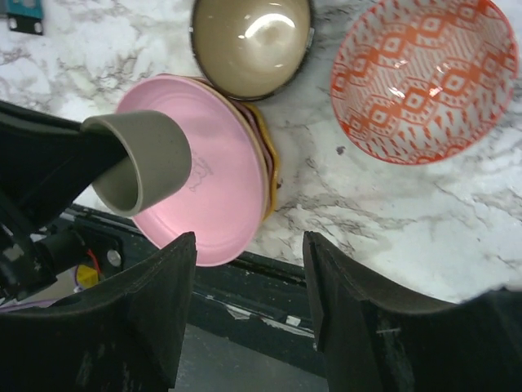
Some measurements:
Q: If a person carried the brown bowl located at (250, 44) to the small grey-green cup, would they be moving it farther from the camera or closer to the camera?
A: Closer.
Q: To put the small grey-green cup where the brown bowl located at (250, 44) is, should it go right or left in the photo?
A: Right.
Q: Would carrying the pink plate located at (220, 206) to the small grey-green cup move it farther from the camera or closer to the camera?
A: Closer.
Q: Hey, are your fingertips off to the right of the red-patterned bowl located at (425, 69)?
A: No.
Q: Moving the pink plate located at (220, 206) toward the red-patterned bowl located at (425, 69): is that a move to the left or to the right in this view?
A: Right.
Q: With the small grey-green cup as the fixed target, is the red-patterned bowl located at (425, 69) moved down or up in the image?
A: Down.
